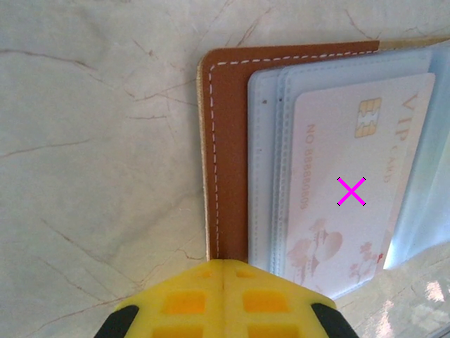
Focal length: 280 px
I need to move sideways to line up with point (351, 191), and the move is 4.3 cm to the right.
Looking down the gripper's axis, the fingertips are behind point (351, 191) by 1.1 cm.
